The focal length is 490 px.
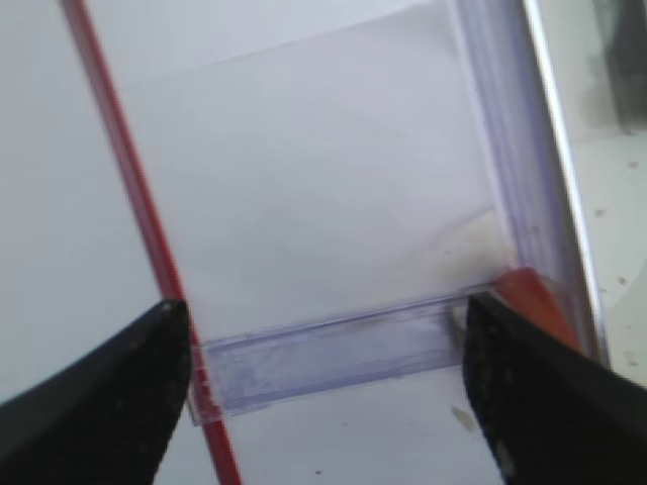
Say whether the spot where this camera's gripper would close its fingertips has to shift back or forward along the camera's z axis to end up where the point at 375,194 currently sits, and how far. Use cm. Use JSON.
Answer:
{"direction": "forward", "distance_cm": 10.3}

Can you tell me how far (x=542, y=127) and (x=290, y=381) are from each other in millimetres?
164

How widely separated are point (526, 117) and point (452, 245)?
0.063 m

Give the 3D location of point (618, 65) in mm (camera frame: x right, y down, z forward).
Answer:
(122, -64, 207)

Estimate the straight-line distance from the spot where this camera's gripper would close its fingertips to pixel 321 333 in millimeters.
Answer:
119

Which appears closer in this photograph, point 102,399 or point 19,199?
point 102,399

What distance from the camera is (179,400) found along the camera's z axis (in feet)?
0.371

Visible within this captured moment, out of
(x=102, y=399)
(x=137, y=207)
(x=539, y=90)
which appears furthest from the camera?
(x=137, y=207)

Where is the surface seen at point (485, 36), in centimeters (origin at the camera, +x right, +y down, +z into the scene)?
(6.8, -7.7, 21.0)

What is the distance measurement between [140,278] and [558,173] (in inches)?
7.73

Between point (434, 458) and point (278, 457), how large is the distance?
0.254 ft

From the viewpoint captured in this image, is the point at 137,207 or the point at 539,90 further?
the point at 137,207

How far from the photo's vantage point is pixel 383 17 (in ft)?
0.689

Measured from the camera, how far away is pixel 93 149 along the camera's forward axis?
0.226m

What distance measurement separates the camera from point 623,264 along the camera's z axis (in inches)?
8.84

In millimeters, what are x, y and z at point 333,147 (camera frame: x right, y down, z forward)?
(4, -32, 221)

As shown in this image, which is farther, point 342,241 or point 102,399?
point 342,241

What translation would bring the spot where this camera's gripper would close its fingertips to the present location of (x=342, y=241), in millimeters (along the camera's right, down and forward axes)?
(7, -18, 108)

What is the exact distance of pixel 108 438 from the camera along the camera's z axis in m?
0.080

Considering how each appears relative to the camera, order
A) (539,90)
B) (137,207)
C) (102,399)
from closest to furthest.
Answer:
(102,399)
(539,90)
(137,207)

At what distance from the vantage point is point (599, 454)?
66 mm

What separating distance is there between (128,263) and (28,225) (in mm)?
49

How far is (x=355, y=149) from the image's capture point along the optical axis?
221 mm

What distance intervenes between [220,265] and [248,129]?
6.5 cm

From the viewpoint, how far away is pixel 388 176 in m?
0.222

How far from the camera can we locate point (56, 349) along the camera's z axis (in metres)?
0.245

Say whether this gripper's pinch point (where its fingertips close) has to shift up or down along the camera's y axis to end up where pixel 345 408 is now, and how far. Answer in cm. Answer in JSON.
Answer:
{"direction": "down", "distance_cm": 6.5}
